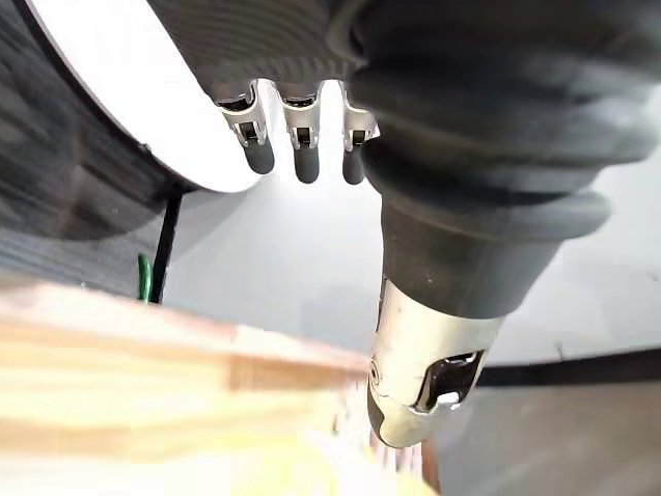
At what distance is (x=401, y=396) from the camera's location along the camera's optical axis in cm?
10.7

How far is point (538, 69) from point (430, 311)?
0.056 metres

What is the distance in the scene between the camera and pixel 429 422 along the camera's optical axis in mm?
112

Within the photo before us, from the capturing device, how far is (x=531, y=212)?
0.193ft

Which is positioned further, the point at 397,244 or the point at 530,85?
the point at 397,244

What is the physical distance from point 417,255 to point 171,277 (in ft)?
3.289

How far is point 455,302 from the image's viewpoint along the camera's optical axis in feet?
0.251

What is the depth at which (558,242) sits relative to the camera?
0.209ft

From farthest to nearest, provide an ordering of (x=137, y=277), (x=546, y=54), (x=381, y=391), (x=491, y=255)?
(x=137, y=277)
(x=381, y=391)
(x=491, y=255)
(x=546, y=54)

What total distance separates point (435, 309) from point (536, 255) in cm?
2.6

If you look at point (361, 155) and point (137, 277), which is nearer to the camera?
point (361, 155)

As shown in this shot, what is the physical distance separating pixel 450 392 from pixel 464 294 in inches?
1.73

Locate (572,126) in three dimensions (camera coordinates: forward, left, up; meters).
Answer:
(0.049, -0.038, 0.019)

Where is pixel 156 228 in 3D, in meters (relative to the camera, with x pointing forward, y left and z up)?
(1.029, 0.559, 0.061)

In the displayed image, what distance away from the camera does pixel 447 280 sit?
7.3 centimetres

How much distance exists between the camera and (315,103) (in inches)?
6.05

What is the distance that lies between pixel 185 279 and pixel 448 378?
3.095ft

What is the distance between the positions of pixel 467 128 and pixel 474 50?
1.1 cm

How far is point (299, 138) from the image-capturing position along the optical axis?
0.177m

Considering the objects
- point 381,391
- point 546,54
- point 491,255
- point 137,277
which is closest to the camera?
point 546,54

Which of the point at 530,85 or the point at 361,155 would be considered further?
the point at 361,155

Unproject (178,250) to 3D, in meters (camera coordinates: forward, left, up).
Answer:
(0.978, 0.463, -0.009)

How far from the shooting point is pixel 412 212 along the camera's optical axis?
67 millimetres
